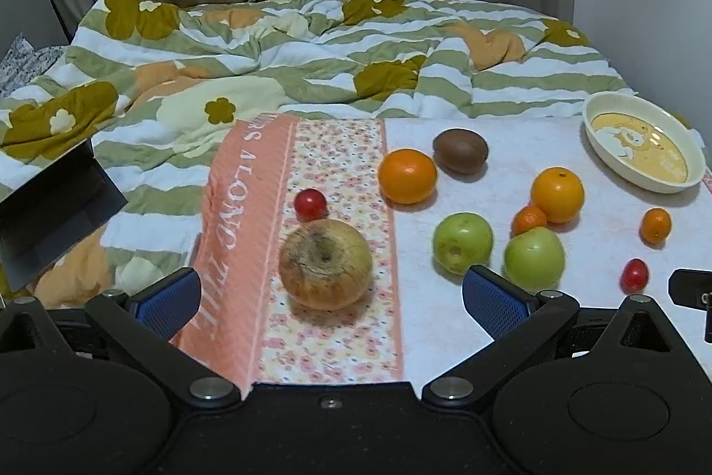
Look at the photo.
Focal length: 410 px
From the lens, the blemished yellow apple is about 291 mm away.
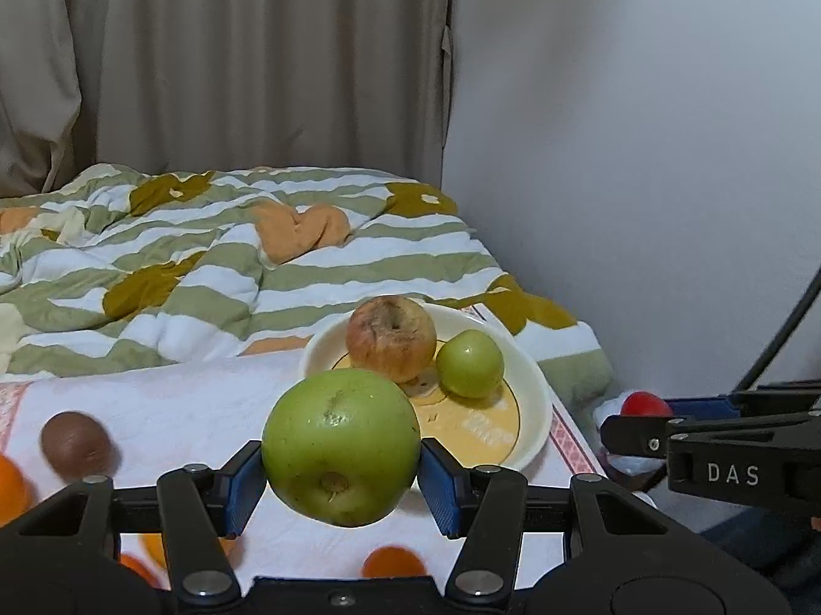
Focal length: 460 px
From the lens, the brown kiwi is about 275 mm away.
